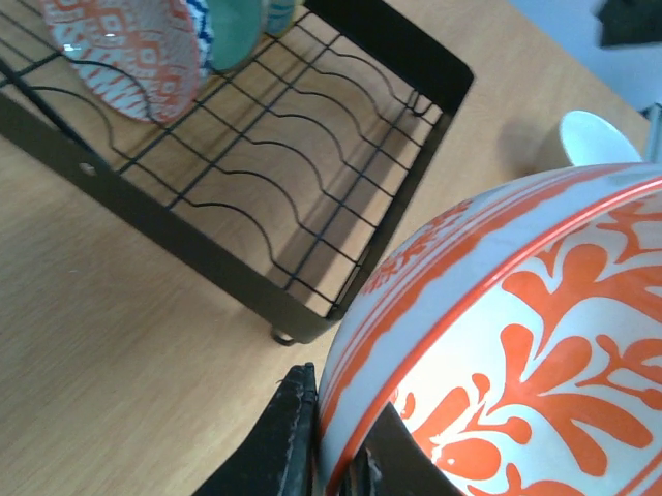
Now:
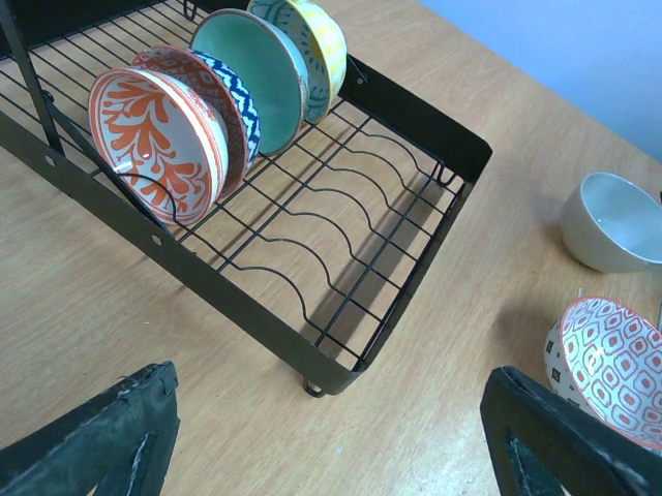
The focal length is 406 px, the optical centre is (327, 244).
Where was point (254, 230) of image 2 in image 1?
[210, 161]
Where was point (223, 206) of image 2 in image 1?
[172, 131]
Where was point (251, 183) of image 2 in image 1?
[205, 105]
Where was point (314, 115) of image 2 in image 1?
[277, 27]
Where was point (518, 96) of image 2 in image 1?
[497, 25]
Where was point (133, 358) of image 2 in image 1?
[61, 311]
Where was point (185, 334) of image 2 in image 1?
[126, 281]
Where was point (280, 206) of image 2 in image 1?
[240, 133]
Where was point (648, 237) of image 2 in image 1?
hidden
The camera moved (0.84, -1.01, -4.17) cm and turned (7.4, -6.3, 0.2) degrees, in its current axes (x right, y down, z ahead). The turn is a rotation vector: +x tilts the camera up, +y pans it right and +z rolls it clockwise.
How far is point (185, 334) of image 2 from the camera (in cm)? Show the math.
Match in image 1: (126, 281)
Lens distortion: small
With the camera's turn undone = (126, 281) rotated by (-7.4, 6.3, -0.2) degrees = (176, 332)
Parallax in x = 176 − 185 = -9 px, too small to triangulate
Depth ≈ 28.9 cm
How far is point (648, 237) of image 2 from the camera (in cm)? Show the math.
Match in image 1: hidden, so can't triangulate
Depth ≈ 43.5 cm
